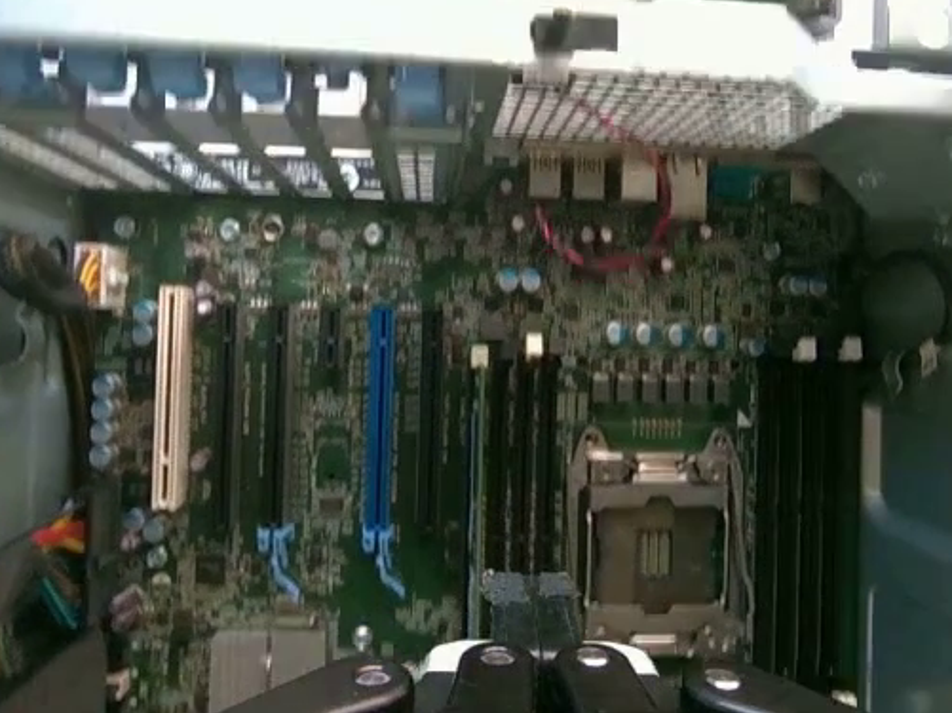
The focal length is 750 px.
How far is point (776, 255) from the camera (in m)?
0.326
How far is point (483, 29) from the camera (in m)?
0.166
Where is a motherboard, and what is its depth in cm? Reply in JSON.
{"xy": [367, 409], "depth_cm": 30.5}
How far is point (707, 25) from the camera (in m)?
0.171
